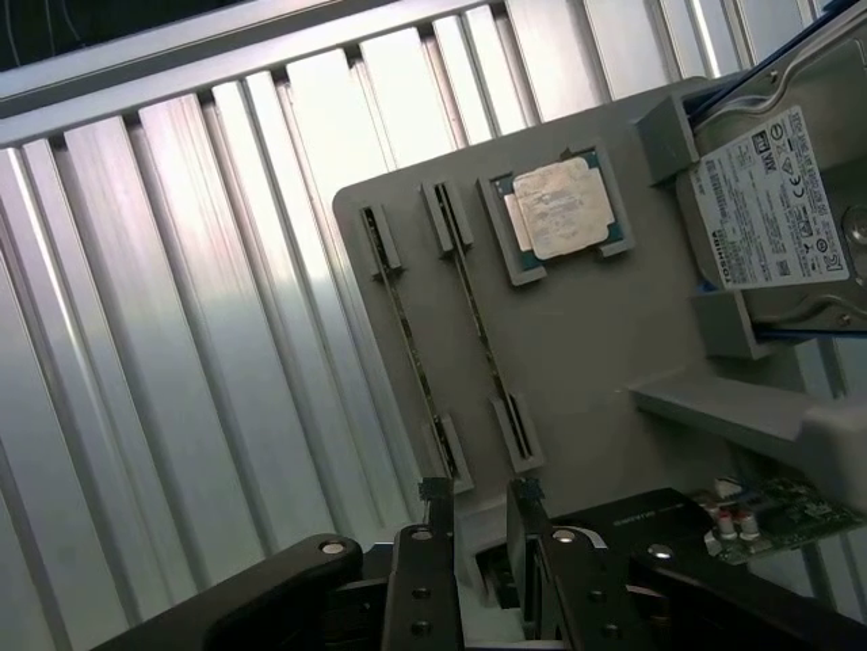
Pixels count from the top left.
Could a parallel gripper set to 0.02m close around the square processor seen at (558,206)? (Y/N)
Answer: N
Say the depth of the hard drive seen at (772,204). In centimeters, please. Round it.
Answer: 20cm
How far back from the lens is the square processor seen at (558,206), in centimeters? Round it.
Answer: 26cm
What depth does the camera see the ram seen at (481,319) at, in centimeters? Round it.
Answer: 26cm
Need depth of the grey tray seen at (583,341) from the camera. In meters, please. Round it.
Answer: 0.27m
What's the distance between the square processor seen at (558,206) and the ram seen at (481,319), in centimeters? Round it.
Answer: 7cm
